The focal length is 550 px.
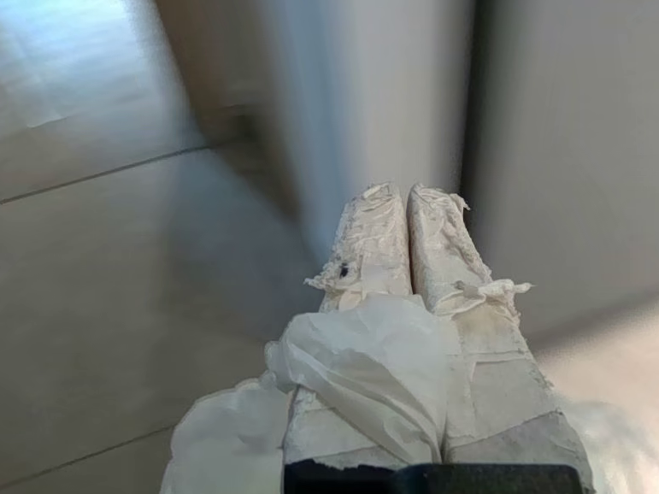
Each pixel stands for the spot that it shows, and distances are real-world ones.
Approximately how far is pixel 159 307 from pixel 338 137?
0.553 m

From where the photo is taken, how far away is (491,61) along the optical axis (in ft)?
1.406

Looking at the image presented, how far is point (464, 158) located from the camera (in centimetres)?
52.2

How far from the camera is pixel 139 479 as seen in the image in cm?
77.2

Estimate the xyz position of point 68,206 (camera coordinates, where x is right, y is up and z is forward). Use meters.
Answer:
(-0.532, 0.083, 1.151)

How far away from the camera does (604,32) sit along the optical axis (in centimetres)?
42.6

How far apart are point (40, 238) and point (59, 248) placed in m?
0.053

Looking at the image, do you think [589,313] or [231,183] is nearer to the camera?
[589,313]

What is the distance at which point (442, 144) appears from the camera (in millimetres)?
530

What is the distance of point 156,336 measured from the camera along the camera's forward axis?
3.019 ft

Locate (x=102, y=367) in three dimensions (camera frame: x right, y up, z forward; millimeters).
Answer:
(-358, -190, 895)

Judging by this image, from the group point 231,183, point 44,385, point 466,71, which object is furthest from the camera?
point 231,183

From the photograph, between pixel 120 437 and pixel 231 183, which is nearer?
pixel 120 437

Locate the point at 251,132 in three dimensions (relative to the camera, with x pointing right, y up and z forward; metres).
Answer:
(-0.173, 0.255, 1.232)

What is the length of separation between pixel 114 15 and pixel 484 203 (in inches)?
61.36

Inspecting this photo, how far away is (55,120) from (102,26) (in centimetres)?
46.7

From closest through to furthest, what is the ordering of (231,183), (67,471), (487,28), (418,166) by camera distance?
(487,28)
(418,166)
(67,471)
(231,183)

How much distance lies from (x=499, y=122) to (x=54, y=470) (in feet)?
2.465

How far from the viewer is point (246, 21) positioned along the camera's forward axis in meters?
0.936

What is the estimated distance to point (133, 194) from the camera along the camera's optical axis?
45.44 inches

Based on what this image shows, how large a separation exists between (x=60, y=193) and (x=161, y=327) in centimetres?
44.9

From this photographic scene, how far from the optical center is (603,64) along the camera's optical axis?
0.451 meters
